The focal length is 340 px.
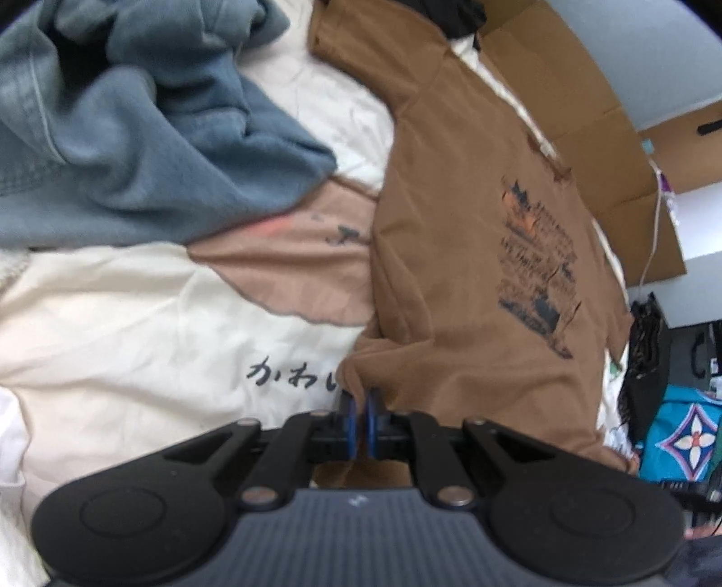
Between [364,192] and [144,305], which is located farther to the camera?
[364,192]

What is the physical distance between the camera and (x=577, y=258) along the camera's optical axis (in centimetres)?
47.2

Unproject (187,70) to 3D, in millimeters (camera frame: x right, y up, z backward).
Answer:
(-98, 141, -129)

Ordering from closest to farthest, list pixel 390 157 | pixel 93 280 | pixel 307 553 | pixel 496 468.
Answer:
1. pixel 307 553
2. pixel 496 468
3. pixel 93 280
4. pixel 390 157

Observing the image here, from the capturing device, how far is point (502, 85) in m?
0.517

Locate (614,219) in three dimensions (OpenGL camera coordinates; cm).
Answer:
(60.5, 23.9, -59.5)

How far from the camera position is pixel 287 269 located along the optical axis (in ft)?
0.682

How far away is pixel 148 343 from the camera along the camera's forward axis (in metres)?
0.152

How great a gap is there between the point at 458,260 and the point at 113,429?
0.295m

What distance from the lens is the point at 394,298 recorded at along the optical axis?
234 millimetres

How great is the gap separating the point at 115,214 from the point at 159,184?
0.108 ft

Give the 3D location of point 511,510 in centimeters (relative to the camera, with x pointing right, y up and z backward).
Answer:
(2.9, -3.7, -5.2)

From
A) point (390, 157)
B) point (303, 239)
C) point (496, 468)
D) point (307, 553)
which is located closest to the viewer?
point (307, 553)

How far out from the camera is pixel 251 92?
185 mm

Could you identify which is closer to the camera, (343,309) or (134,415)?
(134,415)

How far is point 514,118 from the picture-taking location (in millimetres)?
433

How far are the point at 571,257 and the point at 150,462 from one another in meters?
0.567

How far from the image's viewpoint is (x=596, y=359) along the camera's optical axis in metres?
0.450

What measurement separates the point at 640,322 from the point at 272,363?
83.3cm

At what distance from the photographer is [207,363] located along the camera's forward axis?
173 millimetres

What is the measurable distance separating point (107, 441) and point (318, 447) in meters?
0.133

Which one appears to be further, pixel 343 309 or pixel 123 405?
pixel 343 309

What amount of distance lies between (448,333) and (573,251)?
37.6cm
